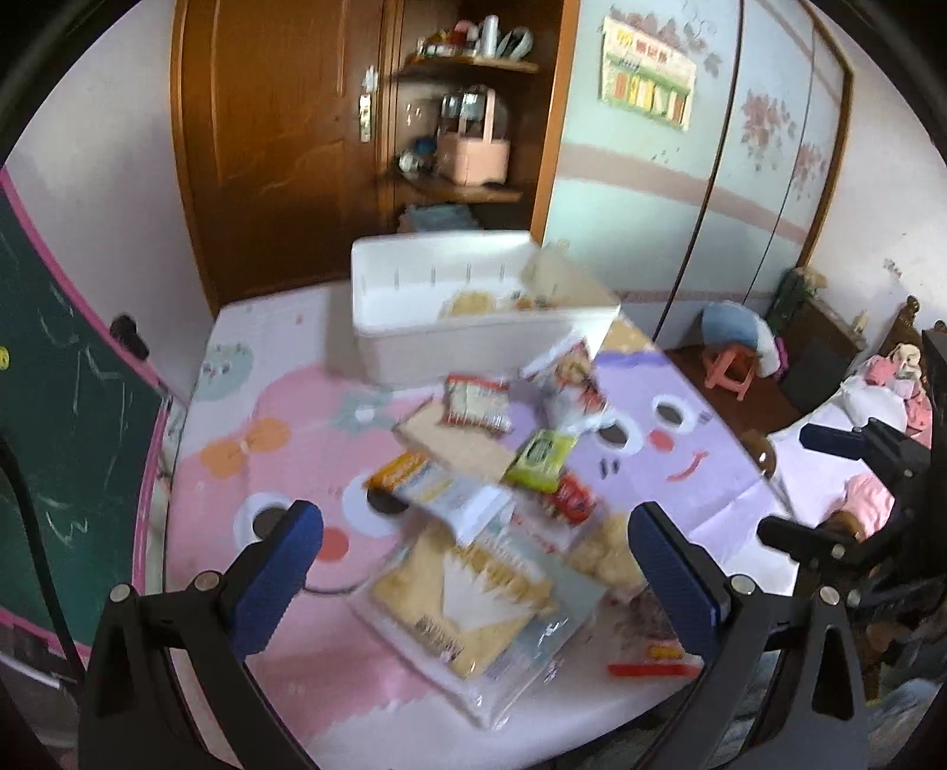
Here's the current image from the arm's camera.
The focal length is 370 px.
The white bin is how far from the camera, in inches?
14.6
The green pack seen at column 542, row 454 is how far from the camera, in inches?
12.9
The large cracker pack seen at column 468, row 599 is how far from the camera, in inches?
8.7
Any idea how wide the green pack seen at column 542, row 454 is, in inches?
1.7
